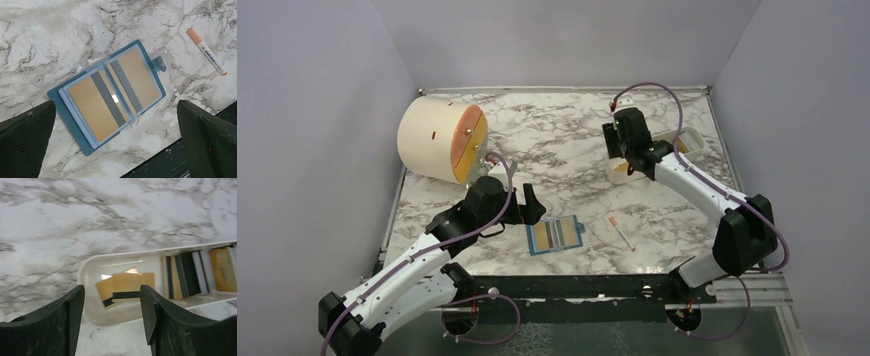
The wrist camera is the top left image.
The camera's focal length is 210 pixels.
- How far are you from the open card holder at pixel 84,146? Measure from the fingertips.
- 15.9 centimetres
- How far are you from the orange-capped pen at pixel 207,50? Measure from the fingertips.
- 29.5 centimetres
